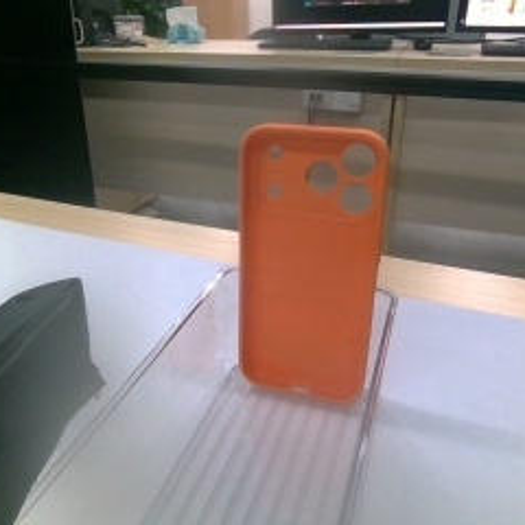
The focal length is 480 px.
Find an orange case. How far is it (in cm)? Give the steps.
Pixel: (309, 239)
Edges: (242, 259), (377, 267)
Size in pixels = sqrt((377 - 242)^2 + (267 - 259)^2) = 135 px
Physical size: about 7.4 cm
Distance = focal length * physical size / size in pixels = 480 * 7.4 / 135 = 26.3 cm
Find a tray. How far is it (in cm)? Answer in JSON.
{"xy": [206, 449], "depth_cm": 25.1}
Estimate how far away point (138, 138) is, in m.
1.693
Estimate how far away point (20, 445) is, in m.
0.068
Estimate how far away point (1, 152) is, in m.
1.454
